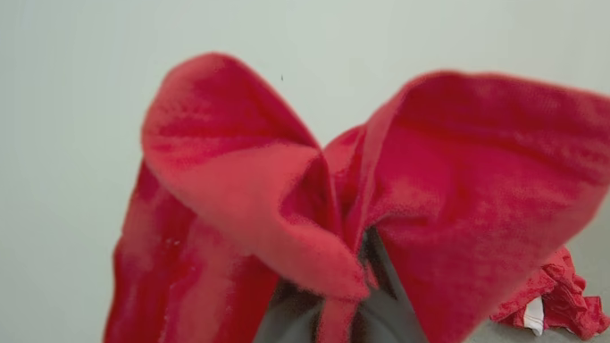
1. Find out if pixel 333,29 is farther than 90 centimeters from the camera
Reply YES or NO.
NO
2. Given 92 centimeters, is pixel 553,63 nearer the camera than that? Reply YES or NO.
NO
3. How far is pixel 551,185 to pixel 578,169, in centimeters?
roughly 0.7 centimeters
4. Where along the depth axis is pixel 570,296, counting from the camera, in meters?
Close to 0.504 meters.
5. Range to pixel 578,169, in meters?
Roughly 0.097 meters.
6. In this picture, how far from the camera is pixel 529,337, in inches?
It's roughly 20.3 inches from the lens.
